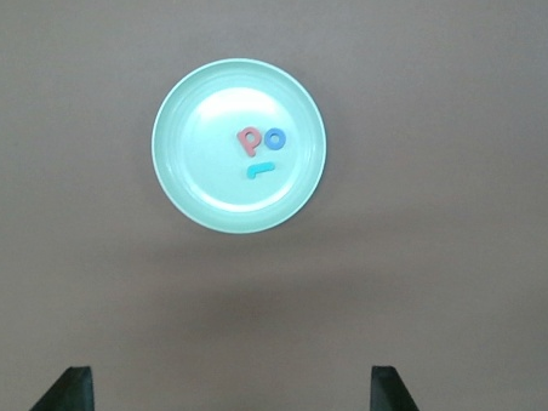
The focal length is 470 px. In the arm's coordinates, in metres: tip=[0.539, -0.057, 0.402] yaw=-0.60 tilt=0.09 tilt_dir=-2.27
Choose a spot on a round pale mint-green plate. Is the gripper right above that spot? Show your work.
Round pale mint-green plate: pixel (230, 190)
Spot straight below the gripper: (257, 192)
Offset right in the picture ~ -0.032 m
Offset up in the picture ~ 0.002 m
Picture right, in the arm's axes = (cos(yaw), sin(yaw)) = (cos(-0.60), sin(-0.60)) = (0.825, -0.565)
Picture up, in the arm's axes = (-sin(yaw), cos(yaw)) = (0.565, 0.825)
Move = offset right * picture right + offset up * picture up = -0.032 * (0.825, -0.565) + 0.002 * (0.565, 0.825) = (-0.025, 0.020) m
Goal = tip + move = (0.539, -0.057) + (-0.025, 0.020) = (0.514, -0.037) m
Distance to move = sqrt((-0.025)**2 + 0.020**2) = 0.032 m
Lined up (within 0.02 m)? 0.032 >= 0.02, so no
